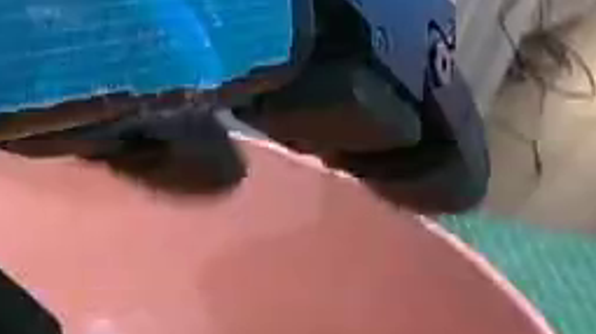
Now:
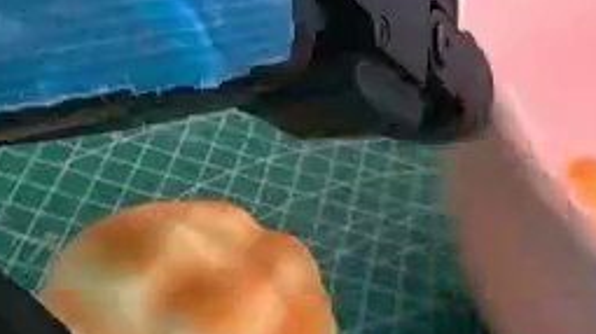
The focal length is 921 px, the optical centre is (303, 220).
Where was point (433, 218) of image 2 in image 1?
out of view
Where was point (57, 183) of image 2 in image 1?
out of view
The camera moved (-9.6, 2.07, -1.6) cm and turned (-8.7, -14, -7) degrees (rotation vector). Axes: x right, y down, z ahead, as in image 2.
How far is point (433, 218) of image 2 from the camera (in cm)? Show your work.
Same point in image 1: out of view, so can't triangulate
Depth by eye ≈ 29.6 cm
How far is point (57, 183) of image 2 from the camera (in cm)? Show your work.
Same point in image 1: out of view, so can't triangulate
Depth by eye ≈ 27.0 cm
